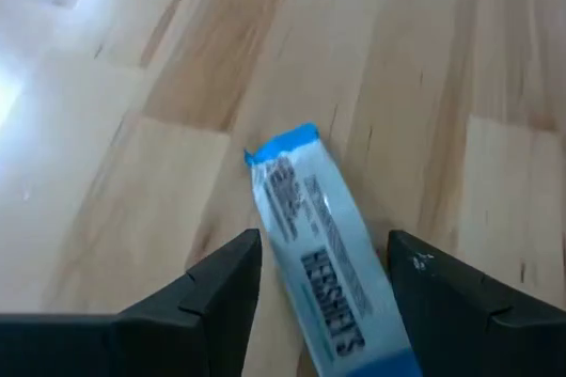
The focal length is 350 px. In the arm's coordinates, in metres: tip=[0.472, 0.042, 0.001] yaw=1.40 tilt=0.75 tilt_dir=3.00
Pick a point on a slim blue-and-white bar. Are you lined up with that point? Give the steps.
Slim blue-and-white bar: at (316, 261)
Going straight down, the gripper lands at: (328, 247)
Offset right in the image ≈ -0.003 m
Offset up in the image ≈ -0.005 m
Image right, in the arm's axes = (cos(yaw), sin(yaw)) = (cos(1.40), sin(1.40)) = (0.170, 0.985)
Image up, in the arm's axes = (-sin(yaw), cos(yaw)) = (-0.985, 0.170)
Move = offset right × image right + offset up × image up = -0.003 × (0.170, 0.985) + (-0.005) × (-0.985, 0.170) = (0.004, -0.004) m
New position = tip + move = (0.472, 0.042) + (0.004, -0.004) = (0.476, 0.038) m
Distance to move = √(0.004² + (-0.004)²) = 0.006 m
Lined up (within 0.02 m)? 0.006 < 0.02, so yes
